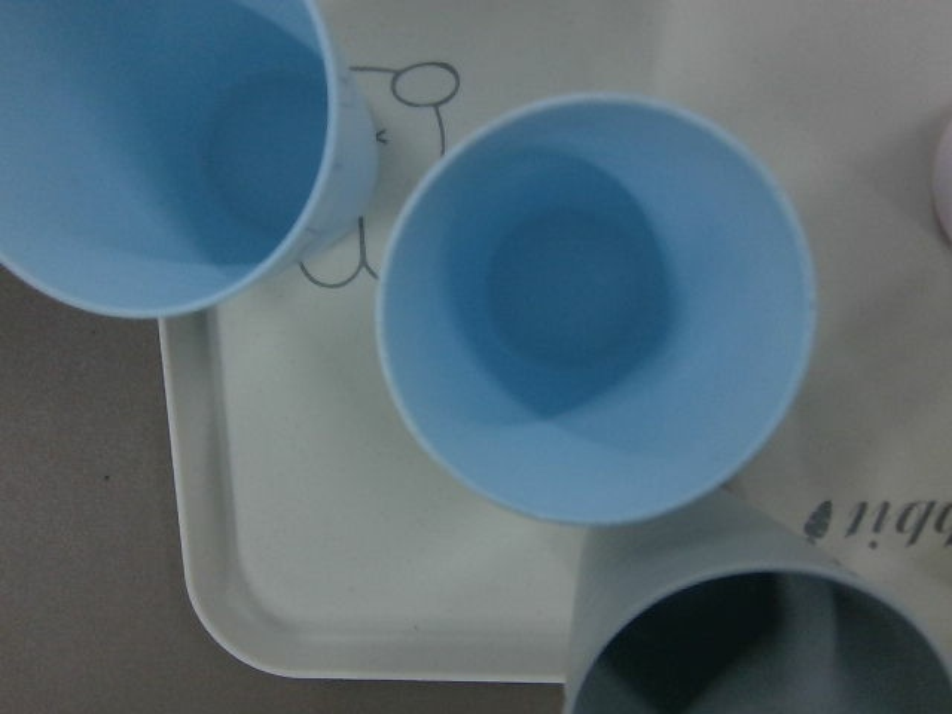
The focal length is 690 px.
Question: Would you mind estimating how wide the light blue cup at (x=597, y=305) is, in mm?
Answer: about 75mm

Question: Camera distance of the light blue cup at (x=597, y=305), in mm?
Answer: about 200mm

